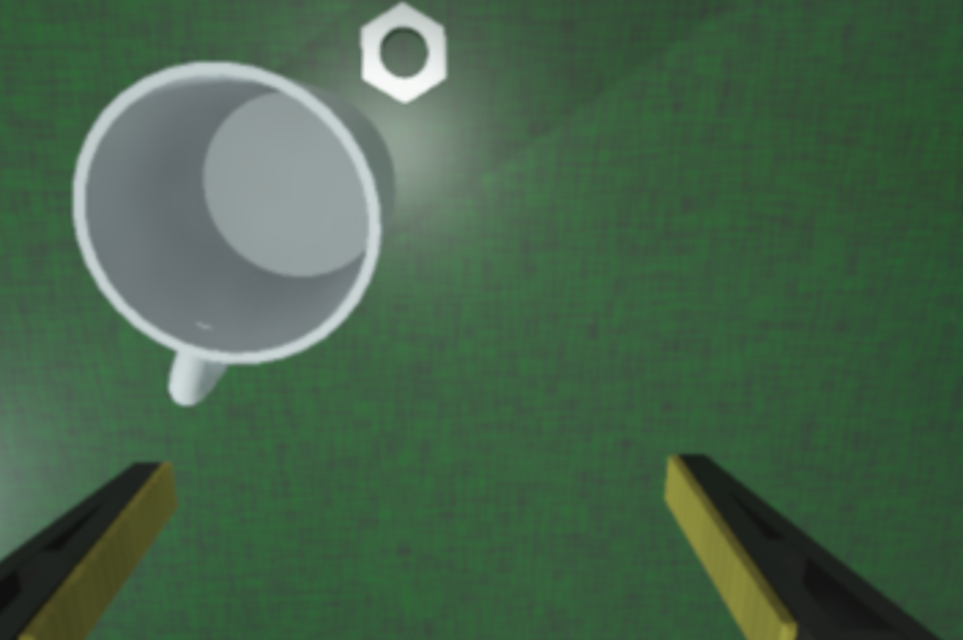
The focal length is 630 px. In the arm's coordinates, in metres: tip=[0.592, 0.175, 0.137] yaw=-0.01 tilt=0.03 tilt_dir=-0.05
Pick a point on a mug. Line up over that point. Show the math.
Mug: pixel (231, 214)
Going straight down, the gripper lands at: (424, 247)
Gap right in the image ≈ -0.085 m
Gap up in the image ≈ 0.017 m
Image right, in the arm's axes = (cos(yaw), sin(yaw)) = (cos(-0.01), sin(-0.01)) = (1.000, -0.010)
Image up, in the arm's axes = (-sin(yaw), cos(yaw)) = (0.010, 1.000)
Move = gap right * image right + gap up * image up = -0.085 * (1.000, -0.010) + 0.017 * (0.010, 1.000) = (-0.085, 0.018) m
Goal = tip + move = (0.592, 0.175) + (-0.085, 0.018) = (0.507, 0.193) m
Length of the move = sqrt((-0.085)^2 + 0.018^2) = 0.087 m
Lined up to begin with (within 0.02 m)? 0.087 >= 0.02, so no
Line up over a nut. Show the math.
Nut: pixel (395, 23)
Going straight down, the gripper lands at: (424, 247)
Gap right in the image ≈ -0.010 m
Gap up in the image ≈ 0.094 m
Image right, in the arm's axes = (cos(yaw), sin(yaw)) = (cos(-0.01), sin(-0.01)) = (1.000, -0.010)
Image up, in the arm's axes = (-sin(yaw), cos(yaw)) = (0.010, 1.000)
Move = gap right * image right + gap up * image up = -0.010 * (1.000, -0.010) + 0.094 * (0.010, 1.000) = (-0.009, 0.094) m
Goal = tip + move = (0.592, 0.175) + (-0.009, 0.094) = (0.583, 0.269) m
Length of the move = sqrt((-0.009)^2 + 0.094^2) = 0.094 m
Lined up to begin with (within 0.02 m)? 0.094 >= 0.02, so no
